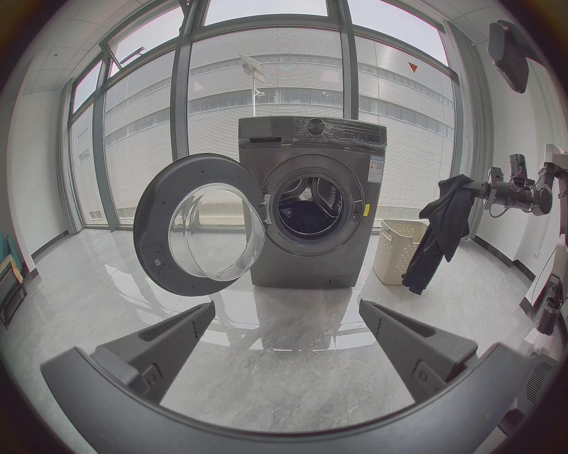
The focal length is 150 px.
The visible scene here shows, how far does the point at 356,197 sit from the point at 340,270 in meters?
0.379

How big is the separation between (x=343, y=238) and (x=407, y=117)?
1499mm

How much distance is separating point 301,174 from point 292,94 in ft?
3.352

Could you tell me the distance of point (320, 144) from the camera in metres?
0.517

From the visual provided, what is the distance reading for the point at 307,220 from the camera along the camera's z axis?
30.77 inches

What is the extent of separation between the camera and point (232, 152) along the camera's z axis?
1264mm

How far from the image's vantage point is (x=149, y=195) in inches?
10.89

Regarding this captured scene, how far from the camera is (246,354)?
48.7 centimetres

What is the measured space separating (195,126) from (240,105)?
454 millimetres

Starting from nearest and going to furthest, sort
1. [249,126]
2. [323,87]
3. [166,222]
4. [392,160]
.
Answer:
1. [166,222]
2. [249,126]
3. [323,87]
4. [392,160]

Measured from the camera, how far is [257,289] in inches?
32.23

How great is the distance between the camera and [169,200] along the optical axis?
0.311 metres

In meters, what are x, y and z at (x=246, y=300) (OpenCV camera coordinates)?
(-0.197, 0.389, 0.750)

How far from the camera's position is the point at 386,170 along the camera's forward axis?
1262mm

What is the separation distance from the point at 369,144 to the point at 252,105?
1.112m

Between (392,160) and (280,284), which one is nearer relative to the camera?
(280,284)

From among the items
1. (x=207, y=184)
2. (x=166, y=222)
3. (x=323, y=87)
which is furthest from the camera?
(x=323, y=87)

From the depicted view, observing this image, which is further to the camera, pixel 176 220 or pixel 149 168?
pixel 149 168

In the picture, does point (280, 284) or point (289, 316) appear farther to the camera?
point (280, 284)

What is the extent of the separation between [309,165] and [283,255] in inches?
16.70

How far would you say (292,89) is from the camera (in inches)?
40.15

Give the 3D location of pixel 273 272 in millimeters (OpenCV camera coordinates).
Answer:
(-53, 239, 780)

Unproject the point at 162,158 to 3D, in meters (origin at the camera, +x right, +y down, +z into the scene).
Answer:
(-1.206, -0.675, 1.192)
